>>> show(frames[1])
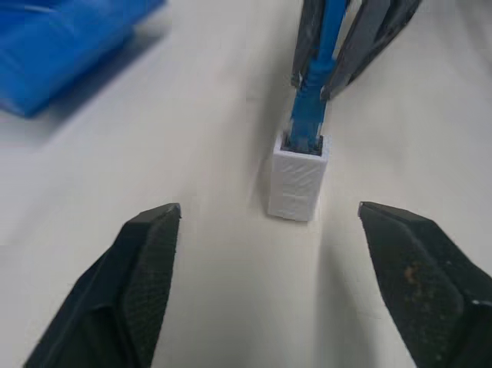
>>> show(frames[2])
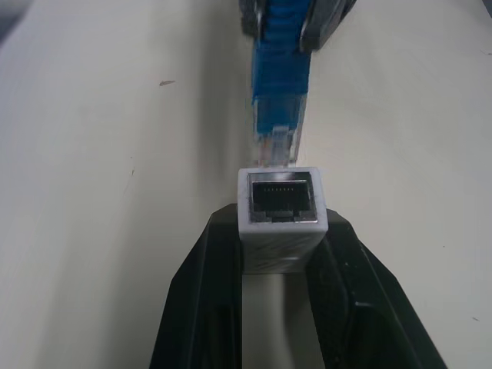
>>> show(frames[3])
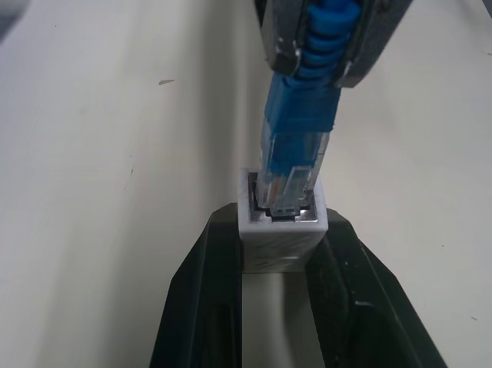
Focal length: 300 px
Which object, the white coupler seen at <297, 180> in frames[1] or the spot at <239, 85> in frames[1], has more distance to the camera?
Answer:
spot at <239, 85> in frames[1]
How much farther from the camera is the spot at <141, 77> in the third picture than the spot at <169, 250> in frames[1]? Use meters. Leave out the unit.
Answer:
0.042
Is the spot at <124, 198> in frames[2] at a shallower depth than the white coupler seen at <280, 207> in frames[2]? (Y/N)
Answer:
N.
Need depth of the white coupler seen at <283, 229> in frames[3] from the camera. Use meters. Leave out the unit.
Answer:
0.069
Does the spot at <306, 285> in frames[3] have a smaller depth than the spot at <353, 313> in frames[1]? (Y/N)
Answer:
Y.
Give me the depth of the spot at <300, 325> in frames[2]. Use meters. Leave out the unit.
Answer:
0.084
